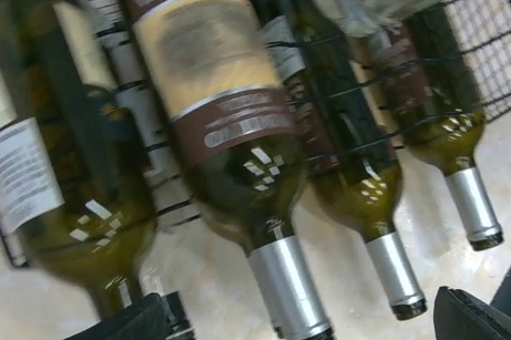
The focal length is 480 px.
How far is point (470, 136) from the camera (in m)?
0.40
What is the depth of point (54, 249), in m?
0.24
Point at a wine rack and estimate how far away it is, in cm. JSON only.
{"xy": [496, 10], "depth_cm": 48.2}
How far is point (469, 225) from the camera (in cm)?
40.5
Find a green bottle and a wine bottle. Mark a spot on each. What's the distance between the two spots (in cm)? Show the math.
Green bottle: pixel (430, 90), depth ≈ 38.1 cm
Wine bottle: pixel (192, 16), depth ≈ 25.1 cm
Gap in the image plane ≈ 15.9 cm
Depth gap = 38.1 − 25.1 = 13.0 cm
Straight-line distance = √(gap in the image plane² + depth gap²) = √(15.9² + 13.0²) = 20.5 cm
